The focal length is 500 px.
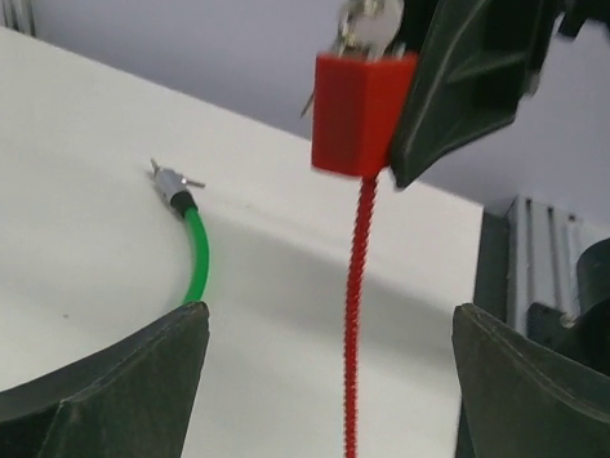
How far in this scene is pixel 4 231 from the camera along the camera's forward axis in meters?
0.419

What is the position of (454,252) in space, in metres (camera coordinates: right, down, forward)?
(0.159, 0.025, 0.523)

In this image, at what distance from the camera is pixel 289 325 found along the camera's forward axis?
0.399 meters

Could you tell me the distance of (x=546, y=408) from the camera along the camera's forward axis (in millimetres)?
81

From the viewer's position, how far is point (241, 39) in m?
0.660

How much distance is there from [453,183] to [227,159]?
304 millimetres

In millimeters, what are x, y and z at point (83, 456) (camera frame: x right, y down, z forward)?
(-34, 35, 78)

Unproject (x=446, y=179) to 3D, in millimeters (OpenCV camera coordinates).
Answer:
(192, -66, 669)

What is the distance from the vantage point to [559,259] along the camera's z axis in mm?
551

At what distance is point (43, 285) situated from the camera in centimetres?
38.4

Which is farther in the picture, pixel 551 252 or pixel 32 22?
pixel 32 22

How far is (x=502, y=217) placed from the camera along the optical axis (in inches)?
24.89

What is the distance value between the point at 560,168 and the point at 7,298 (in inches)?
23.62

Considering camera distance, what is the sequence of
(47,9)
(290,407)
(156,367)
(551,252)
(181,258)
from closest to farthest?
(156,367), (290,407), (181,258), (551,252), (47,9)

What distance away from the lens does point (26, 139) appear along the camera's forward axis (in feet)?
1.704

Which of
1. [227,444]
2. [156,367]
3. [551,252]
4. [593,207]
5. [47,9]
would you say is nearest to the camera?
[156,367]

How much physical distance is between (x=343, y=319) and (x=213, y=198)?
18.6 cm

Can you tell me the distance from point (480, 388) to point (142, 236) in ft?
1.235

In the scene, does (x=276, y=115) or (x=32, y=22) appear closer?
(x=276, y=115)

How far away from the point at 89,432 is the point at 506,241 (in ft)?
1.898

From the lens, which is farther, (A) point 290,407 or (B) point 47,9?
(B) point 47,9

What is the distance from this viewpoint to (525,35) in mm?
170
